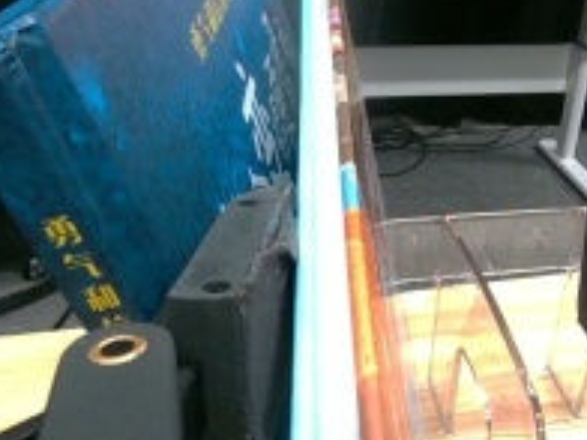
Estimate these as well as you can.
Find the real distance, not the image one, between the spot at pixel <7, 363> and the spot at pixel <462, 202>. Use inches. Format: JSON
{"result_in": 60.0}
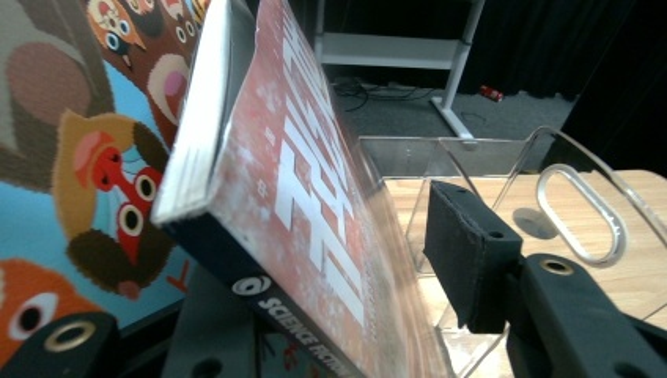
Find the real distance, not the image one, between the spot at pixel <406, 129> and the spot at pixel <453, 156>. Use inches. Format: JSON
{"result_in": 60.6}
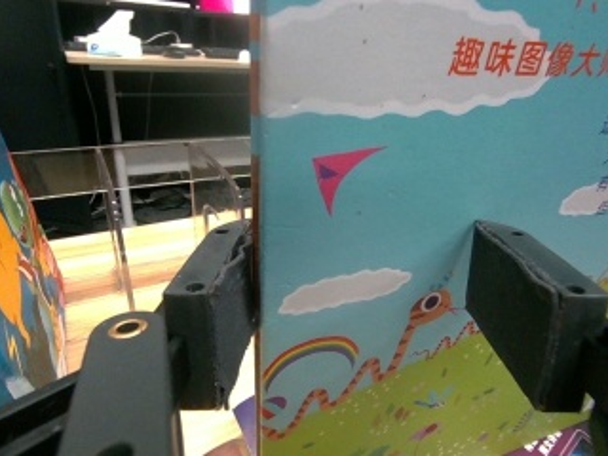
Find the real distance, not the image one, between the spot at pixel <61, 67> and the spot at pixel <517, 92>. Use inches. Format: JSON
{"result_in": 61.3}
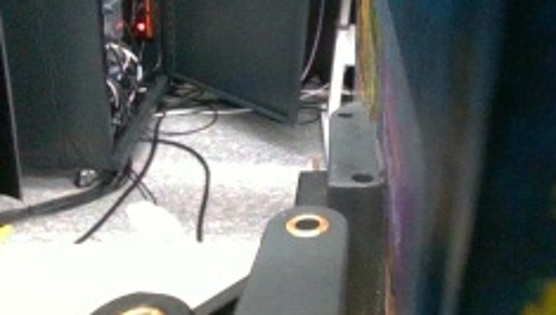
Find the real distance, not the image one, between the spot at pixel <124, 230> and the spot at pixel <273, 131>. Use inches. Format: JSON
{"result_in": 26.3}
